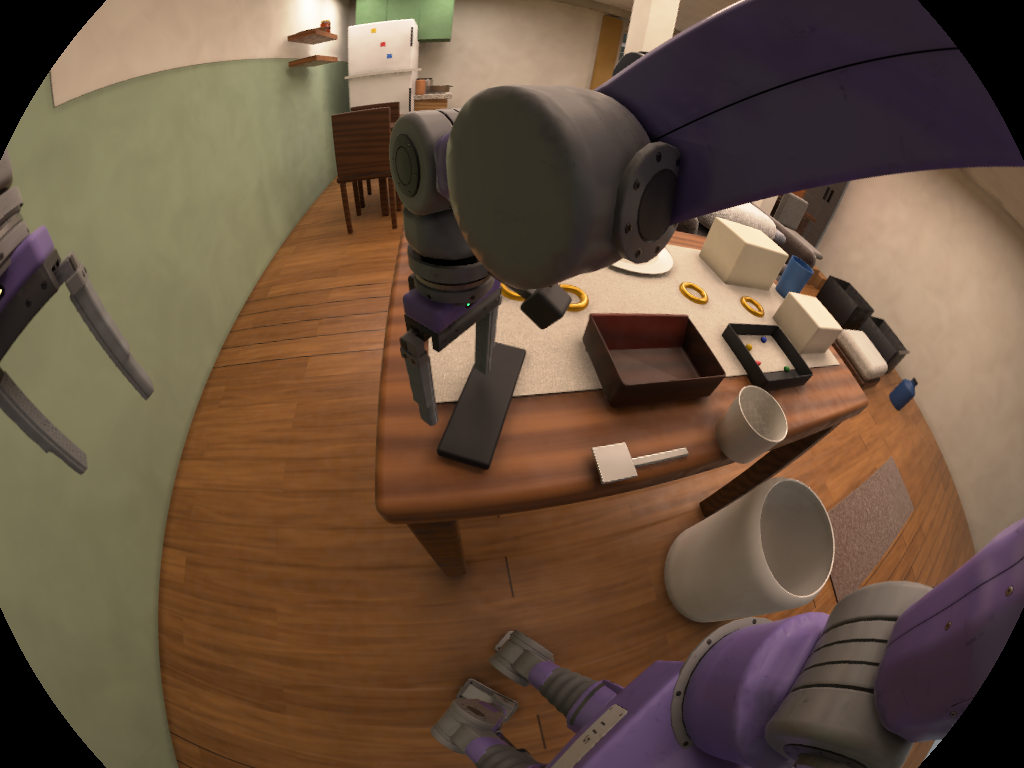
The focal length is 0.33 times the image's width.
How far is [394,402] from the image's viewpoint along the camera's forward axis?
39.4 centimetres

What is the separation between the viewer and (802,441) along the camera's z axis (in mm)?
693

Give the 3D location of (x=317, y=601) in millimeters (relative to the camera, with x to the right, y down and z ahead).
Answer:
(-636, 711, 810)

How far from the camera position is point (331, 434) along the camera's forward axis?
1.21 metres

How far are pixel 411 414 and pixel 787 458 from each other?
1.02 m

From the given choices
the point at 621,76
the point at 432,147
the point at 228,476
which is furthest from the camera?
the point at 228,476

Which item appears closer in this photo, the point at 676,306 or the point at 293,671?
the point at 676,306

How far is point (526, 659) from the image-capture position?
47.3 centimetres

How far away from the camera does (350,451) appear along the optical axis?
46.19 inches

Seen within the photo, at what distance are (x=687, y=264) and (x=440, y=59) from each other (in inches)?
191.35

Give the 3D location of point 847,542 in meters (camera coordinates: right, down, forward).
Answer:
(1.785, 0.843, 1.000)

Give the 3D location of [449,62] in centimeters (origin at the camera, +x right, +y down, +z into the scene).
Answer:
(-84.6, -435.0, 301.9)

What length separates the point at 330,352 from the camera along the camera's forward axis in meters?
1.47

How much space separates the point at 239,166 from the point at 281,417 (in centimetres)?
169.4

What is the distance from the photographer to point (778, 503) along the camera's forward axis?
83.3 cm

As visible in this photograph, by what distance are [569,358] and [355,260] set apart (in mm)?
2053

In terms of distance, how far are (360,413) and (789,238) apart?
2.86 m

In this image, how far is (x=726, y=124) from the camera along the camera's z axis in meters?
0.07

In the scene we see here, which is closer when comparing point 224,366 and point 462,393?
point 462,393

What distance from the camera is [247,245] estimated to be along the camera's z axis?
161.0 centimetres

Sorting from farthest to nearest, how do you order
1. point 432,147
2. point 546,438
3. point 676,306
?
point 676,306 → point 546,438 → point 432,147

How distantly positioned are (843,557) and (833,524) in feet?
0.65

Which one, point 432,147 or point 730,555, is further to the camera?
point 730,555
